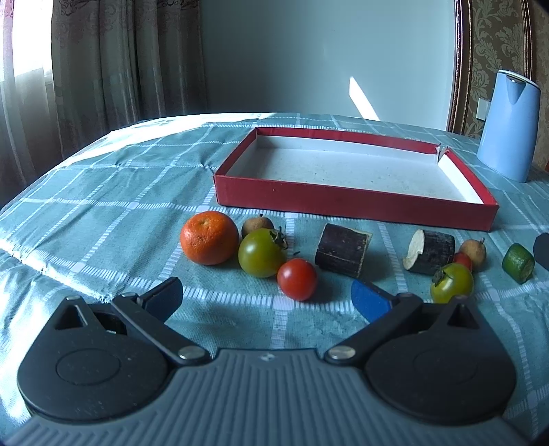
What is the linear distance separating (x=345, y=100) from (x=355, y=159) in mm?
829

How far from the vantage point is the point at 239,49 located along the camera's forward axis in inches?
41.62

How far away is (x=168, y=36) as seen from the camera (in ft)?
3.011

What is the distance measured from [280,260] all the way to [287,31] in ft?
3.843

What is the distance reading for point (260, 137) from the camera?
1.278 feet

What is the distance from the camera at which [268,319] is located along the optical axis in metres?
0.149

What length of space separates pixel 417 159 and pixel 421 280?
0.865 feet

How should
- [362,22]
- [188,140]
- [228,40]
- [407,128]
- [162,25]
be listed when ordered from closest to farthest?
[188,140] < [407,128] < [362,22] < [162,25] < [228,40]

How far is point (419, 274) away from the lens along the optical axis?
174 mm

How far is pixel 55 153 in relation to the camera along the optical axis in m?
0.604

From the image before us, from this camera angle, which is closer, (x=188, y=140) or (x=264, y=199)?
(x=264, y=199)

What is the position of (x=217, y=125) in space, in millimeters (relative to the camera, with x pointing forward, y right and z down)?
(516, -107, -197)

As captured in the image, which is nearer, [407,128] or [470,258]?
[470,258]

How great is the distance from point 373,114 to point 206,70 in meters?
0.872

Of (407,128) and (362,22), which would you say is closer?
(407,128)

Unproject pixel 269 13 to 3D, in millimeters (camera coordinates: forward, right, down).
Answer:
(913, 14, -948)

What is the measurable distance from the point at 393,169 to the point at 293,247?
0.222 m

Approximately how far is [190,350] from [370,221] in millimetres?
211

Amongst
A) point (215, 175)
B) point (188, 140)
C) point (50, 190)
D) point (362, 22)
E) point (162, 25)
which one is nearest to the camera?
point (215, 175)

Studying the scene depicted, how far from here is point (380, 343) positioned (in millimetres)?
61

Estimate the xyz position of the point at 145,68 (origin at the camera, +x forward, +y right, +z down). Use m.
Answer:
(0.834, -0.499, -0.612)

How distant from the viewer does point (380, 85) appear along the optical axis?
92.3cm

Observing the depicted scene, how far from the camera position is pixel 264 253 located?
0.164 m
